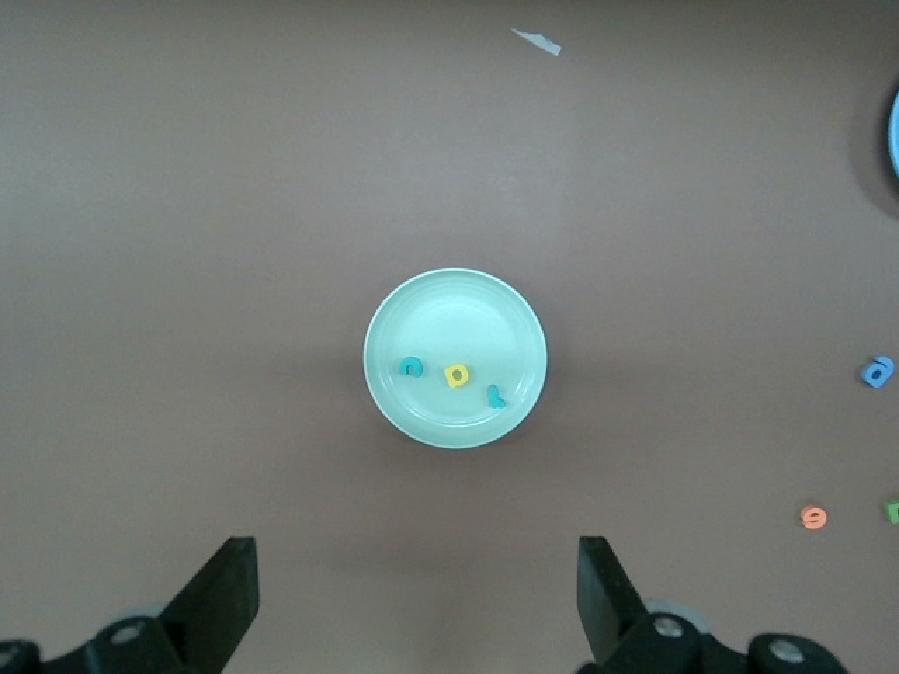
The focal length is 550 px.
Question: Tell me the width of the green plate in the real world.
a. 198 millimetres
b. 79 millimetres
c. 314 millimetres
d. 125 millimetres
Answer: a.

